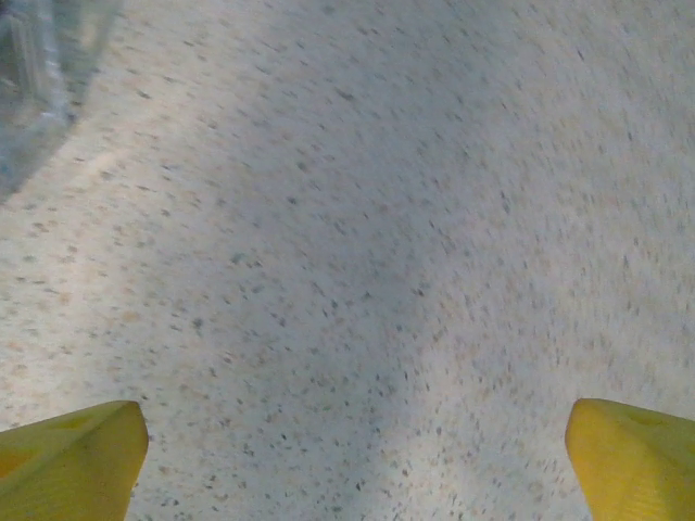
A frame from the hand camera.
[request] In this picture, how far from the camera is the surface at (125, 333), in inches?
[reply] 6.6 inches
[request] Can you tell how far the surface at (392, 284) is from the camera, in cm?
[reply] 20.2 centimetres
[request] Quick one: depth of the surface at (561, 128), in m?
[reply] 0.245 metres
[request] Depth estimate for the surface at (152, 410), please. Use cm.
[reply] 16.6 centimetres
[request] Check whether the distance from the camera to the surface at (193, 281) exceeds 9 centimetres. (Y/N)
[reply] Y
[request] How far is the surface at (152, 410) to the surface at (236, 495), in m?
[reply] 0.048 metres
